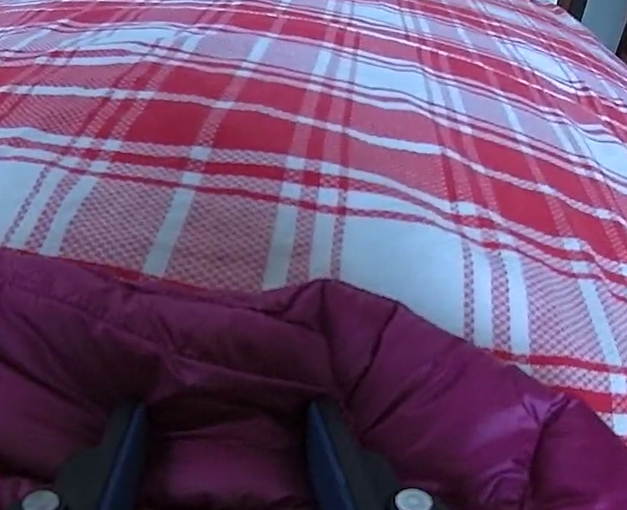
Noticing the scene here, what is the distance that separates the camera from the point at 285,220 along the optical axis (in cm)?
16.9

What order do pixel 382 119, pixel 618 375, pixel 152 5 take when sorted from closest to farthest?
pixel 618 375 < pixel 382 119 < pixel 152 5

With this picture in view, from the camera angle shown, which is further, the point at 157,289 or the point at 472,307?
the point at 472,307

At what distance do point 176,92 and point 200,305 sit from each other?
155mm

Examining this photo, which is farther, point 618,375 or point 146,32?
point 146,32

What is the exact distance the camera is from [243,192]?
17.6 centimetres

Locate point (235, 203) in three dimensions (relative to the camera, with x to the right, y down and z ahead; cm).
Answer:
(-2.8, -1.9, 17.1)

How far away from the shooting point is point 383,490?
0.080 m

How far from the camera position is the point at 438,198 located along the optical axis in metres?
0.197

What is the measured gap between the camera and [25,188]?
0.161m

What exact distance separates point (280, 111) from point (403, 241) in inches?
3.80

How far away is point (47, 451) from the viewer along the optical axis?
0.293 feet

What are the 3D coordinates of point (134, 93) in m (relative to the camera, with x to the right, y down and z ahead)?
(-0.088, -0.085, 0.222)

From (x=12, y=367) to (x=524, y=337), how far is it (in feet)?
0.520

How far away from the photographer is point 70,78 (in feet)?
0.755

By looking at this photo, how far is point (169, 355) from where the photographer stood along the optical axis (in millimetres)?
105

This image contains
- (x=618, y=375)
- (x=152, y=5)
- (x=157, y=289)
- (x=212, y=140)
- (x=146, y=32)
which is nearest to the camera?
(x=157, y=289)

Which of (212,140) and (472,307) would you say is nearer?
(472,307)

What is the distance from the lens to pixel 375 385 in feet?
0.374

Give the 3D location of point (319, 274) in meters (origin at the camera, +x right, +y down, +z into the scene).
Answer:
(0.002, 0.006, 0.153)

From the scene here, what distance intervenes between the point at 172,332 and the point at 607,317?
168 mm

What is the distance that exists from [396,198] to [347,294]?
0.080m

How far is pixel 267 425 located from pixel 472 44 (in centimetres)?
39.7
